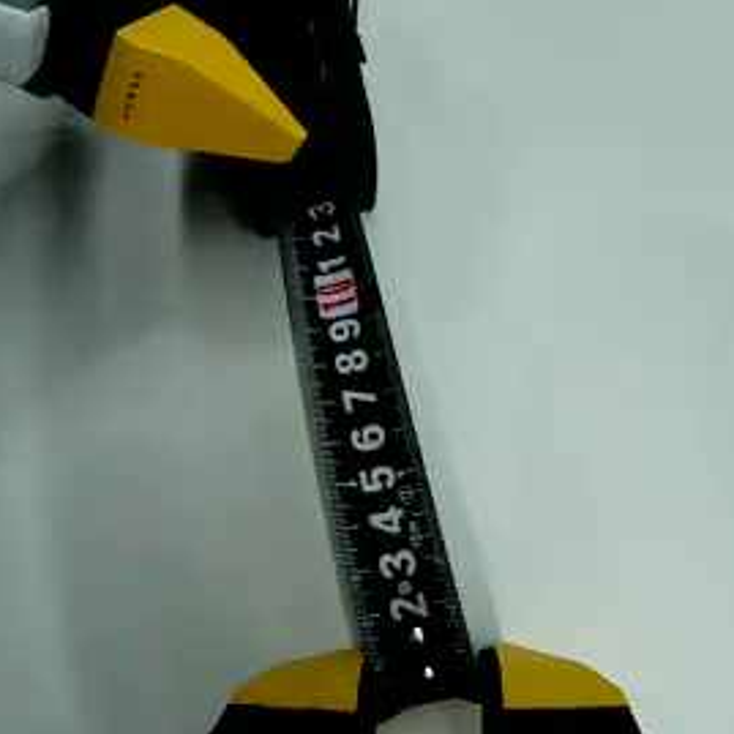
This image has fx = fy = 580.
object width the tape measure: 2 cm
